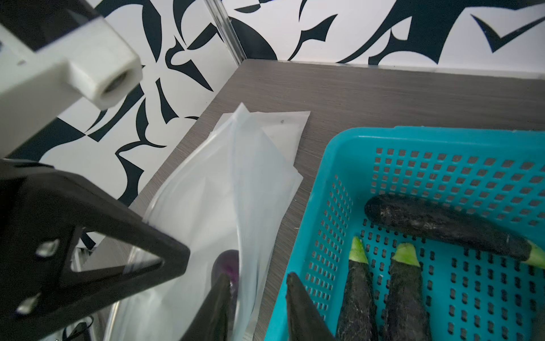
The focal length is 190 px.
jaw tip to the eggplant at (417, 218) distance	204 millimeters.
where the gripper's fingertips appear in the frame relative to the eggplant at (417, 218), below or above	Below.
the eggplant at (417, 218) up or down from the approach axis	Down.
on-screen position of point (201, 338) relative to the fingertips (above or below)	Below.
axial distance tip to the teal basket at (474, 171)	101 millimeters.
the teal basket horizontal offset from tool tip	Right: 199 millimeters.
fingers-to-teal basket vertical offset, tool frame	Up: 8 millimeters.
